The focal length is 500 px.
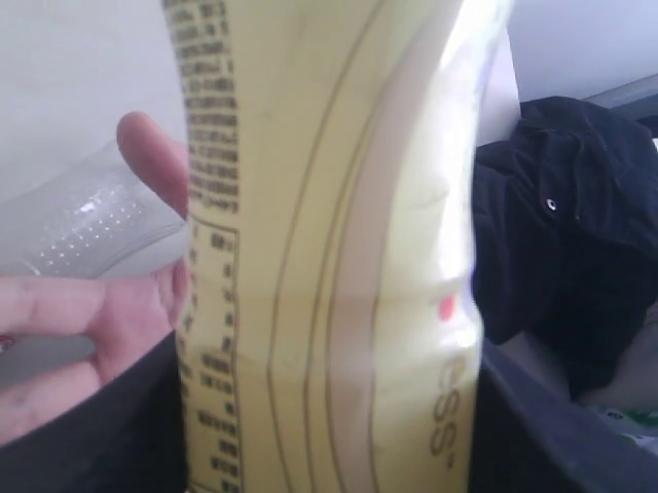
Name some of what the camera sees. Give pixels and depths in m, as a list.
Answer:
- yellow bottle [330, 256]: 0.067 m

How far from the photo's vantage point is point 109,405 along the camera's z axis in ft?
0.257

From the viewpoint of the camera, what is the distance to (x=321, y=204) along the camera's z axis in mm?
66

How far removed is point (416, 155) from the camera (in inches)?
2.65

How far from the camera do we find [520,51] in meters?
0.794

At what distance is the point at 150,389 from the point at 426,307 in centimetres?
4.7

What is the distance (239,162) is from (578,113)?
1.829 ft

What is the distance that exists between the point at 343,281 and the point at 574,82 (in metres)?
0.995

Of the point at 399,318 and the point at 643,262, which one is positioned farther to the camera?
the point at 643,262

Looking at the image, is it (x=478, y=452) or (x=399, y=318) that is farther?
(x=478, y=452)

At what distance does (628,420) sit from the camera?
532 millimetres

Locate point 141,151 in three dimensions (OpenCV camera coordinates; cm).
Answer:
(-7.3, -2.8, 19.9)

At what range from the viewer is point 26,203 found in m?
0.283

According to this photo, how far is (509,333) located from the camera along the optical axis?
0.442 meters

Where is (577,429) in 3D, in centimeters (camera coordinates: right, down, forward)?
(3.7, 3.0, 7.5)

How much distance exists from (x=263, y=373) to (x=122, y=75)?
1.031 ft

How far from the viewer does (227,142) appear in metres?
0.069

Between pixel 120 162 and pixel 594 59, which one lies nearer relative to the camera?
pixel 120 162
